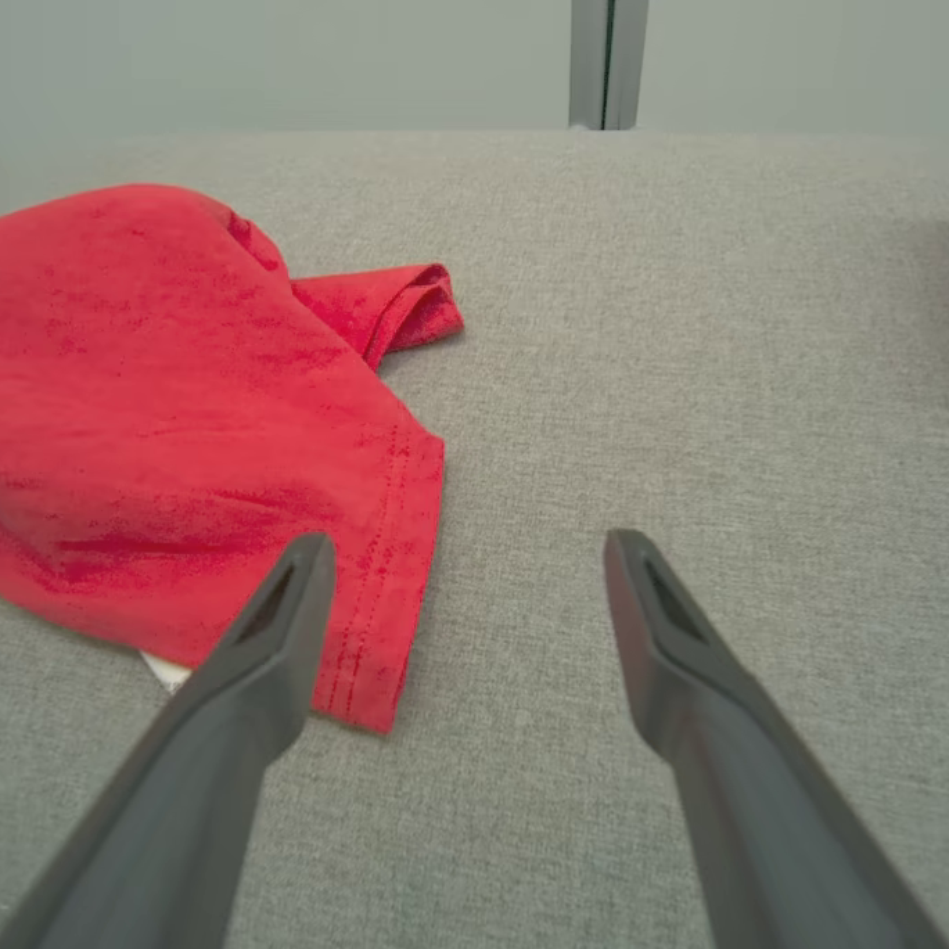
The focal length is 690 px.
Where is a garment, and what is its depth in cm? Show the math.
Pixel: (57, 389)
Edges: (6, 597), (89, 193)
Apparent span = √((89 - 6)² + (597 - 193)²) = 412 px
Real span ≈ 14.5 cm
Depth = focal length × real span / apparent span = 690 × 14.5 / 412 = 24.3 cm
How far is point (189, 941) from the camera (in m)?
0.06
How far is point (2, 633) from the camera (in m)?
0.23
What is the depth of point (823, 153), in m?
0.38
